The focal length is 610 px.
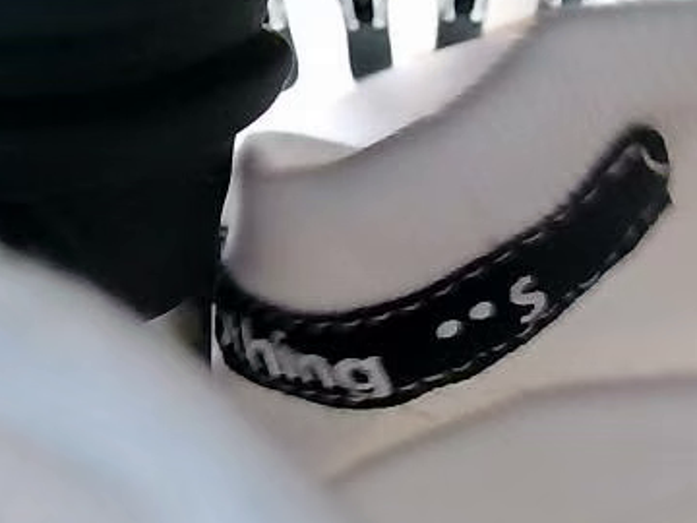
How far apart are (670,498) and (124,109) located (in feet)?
0.432

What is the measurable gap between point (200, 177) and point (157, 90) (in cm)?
1.4

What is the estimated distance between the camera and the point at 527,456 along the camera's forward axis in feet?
0.438

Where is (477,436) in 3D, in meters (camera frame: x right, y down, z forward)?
(0.029, 0.038, 0.135)

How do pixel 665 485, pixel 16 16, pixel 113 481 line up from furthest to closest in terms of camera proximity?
1. pixel 665 485
2. pixel 113 481
3. pixel 16 16

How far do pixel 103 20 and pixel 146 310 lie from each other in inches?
1.84

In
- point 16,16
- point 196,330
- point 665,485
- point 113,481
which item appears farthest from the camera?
point 665,485

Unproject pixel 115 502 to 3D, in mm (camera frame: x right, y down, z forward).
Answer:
(-30, 31, 81)

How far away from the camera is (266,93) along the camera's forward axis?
0.079 m

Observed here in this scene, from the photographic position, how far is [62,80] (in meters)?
0.066

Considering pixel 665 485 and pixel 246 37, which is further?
pixel 665 485

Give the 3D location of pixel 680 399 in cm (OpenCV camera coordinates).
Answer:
(7.3, 3.0, 13.3)

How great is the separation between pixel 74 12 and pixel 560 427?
0.121 m

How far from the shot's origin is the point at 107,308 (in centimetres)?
7.9

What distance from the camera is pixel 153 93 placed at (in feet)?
0.233

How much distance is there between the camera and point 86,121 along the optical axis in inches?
2.74

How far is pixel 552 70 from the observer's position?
0.429ft

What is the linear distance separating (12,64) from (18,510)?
0.056 meters

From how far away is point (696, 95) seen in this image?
0.468ft

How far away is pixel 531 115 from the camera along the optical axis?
0.127m

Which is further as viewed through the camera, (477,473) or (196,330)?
(477,473)

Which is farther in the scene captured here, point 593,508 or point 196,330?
point 593,508
